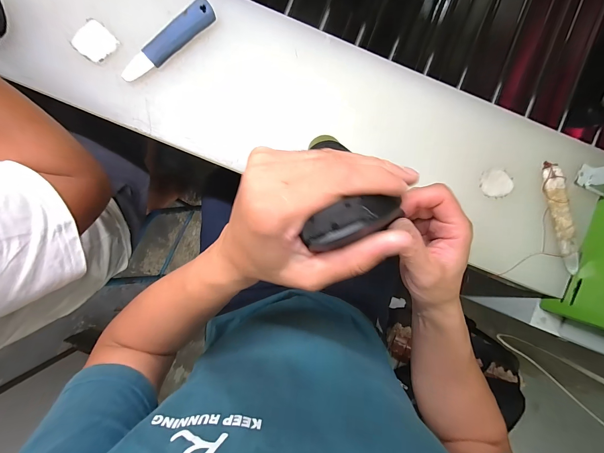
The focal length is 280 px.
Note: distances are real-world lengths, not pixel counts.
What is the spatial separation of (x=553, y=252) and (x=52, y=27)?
79.5 centimetres

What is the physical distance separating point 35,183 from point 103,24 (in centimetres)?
27.0

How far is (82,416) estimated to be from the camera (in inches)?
9.36

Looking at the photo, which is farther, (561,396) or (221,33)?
(561,396)

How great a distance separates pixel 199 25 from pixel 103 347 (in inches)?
17.17

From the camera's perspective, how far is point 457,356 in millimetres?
308

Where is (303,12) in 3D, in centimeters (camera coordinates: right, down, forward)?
(0.4, -60.7, 79.3)

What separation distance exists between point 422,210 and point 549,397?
1466 millimetres

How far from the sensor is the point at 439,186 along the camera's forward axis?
0.254 m

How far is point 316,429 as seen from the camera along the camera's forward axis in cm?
23.3

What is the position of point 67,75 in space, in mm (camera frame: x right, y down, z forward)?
(-339, -218, 407)

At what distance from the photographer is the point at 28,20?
40.0cm

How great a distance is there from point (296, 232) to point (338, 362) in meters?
0.219

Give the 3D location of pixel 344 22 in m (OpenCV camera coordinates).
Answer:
(0.073, -0.348, 0.477)

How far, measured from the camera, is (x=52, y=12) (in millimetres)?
396

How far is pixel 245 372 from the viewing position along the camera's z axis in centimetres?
30.7

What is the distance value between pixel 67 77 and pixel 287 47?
322 millimetres

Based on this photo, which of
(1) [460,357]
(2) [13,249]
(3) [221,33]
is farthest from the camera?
(3) [221,33]

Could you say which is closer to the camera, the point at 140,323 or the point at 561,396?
the point at 140,323

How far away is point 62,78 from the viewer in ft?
1.335

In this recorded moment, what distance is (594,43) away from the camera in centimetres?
48.2

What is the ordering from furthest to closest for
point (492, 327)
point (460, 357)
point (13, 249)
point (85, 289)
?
point (492, 327) → point (85, 289) → point (460, 357) → point (13, 249)
